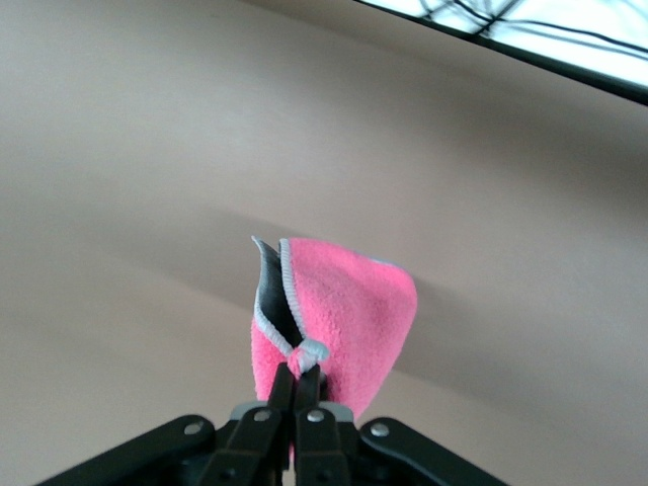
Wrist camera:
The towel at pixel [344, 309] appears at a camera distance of 187 millimetres.
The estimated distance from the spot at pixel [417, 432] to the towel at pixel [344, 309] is 83 millimetres.
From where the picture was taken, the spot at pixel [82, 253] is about 519 millimetres away.
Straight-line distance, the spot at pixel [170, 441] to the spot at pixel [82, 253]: 506 millimetres.
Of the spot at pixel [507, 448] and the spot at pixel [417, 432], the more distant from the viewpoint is the spot at pixel [507, 448].
